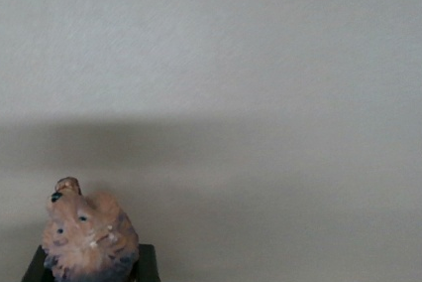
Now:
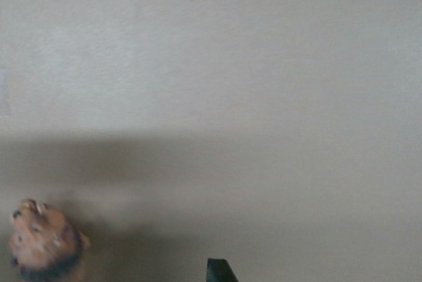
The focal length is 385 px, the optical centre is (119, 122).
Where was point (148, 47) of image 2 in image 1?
[56, 43]
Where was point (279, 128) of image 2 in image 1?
[197, 127]
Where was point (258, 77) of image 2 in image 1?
[173, 75]
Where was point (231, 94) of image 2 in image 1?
[145, 92]
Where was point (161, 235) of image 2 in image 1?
hidden
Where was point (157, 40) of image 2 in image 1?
[65, 36]
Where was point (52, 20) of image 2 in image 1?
out of view
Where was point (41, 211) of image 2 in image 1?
moved
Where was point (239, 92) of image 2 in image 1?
[153, 90]
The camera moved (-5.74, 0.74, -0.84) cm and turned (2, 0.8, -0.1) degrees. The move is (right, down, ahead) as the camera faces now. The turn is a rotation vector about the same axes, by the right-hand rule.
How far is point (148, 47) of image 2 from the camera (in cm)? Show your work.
In image 1: (56, 43)
Lens distortion: small
With the camera's turn undone = (56, 43) rotated by (-2, -0.8, 0.1) degrees = (51, 57)
Disparity in x = 51 - 148 = -97 px
Pixels from centre = 51 - 119 = -68 px
Depth = (focal length * move right - pixels from centre * move ahead) / disparity = (385 * (-5.74) - (-68) * (-0.84)) / (-97) = (-2209.9 - 57.12) / (-97) = -2267.02 / (-97) = 23.4 cm
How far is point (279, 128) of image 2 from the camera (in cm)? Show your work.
In image 1: (197, 127)
Lens distortion: small
With the camera's turn undone = (197, 127) rotated by (-2, -0.8, 0.1) degrees = (191, 141)
Disparity in x = 191 - 279 = -88 px
Pixels from centre = 191 - 119 = 72 px
Depth = (focal length * move right - pixels from centre * move ahead) / disparity = (385 * (-5.74) - 72 * (-0.84)) / (-88) = (-2209.9 - (-60.48)) / (-88) = -2149.42 / (-88) = 24.4 cm
